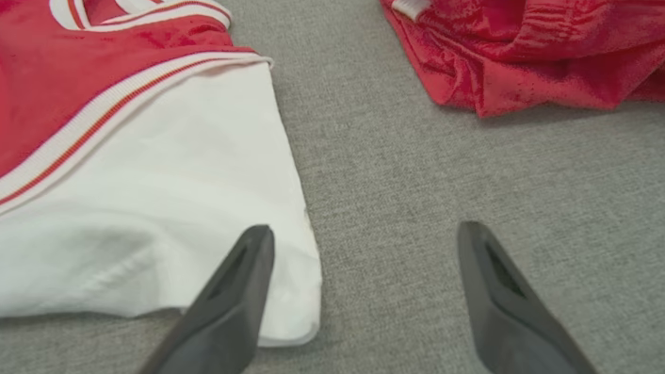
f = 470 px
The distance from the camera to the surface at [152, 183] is 16.3 cm.
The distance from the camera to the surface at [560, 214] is 15.4 cm.
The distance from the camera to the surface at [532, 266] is 14.3 cm.
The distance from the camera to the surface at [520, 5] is 18.7 cm.
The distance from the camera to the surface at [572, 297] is 13.6 cm.
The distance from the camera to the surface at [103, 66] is 19.4 cm.
